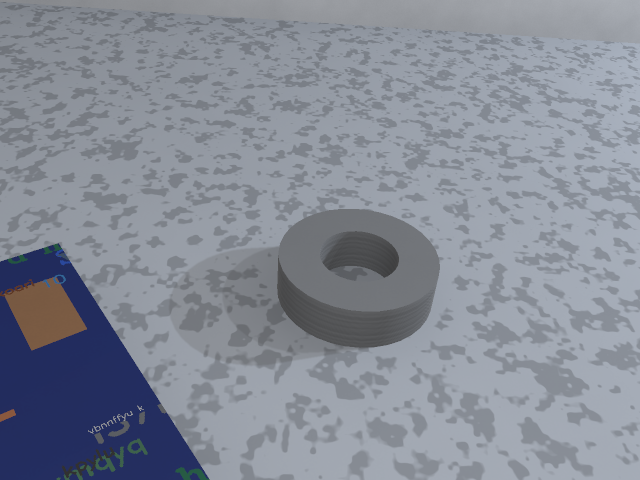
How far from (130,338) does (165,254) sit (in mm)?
50

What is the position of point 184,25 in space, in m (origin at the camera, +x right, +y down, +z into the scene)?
(-0.103, -0.163, 0.502)

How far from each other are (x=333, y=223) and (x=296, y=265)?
0.107ft

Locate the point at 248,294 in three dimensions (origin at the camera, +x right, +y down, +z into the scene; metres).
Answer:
(-0.029, 0.022, 0.271)

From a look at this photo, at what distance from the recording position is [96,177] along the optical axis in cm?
33.1

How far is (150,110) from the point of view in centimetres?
39.1

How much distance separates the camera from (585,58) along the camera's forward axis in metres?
0.504

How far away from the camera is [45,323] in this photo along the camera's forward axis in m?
0.228

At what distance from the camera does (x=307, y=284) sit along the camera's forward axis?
0.250 meters

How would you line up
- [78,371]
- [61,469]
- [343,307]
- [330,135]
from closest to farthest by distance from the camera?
1. [61,469]
2. [78,371]
3. [343,307]
4. [330,135]

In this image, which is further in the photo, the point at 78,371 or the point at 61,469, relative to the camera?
the point at 78,371

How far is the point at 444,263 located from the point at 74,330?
157mm

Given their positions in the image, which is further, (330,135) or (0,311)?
(330,135)

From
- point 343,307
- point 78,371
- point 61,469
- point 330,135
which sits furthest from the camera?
point 330,135

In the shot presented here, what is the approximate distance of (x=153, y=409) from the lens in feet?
0.666

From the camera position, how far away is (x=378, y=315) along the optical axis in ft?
0.794

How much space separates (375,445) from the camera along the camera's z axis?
0.714 ft

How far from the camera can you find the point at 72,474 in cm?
18.4

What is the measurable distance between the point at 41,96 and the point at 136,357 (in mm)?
225

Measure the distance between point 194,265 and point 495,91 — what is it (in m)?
0.261

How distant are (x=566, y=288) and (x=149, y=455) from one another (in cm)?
18.9

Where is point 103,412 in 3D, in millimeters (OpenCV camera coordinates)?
(-66, 52, 201)
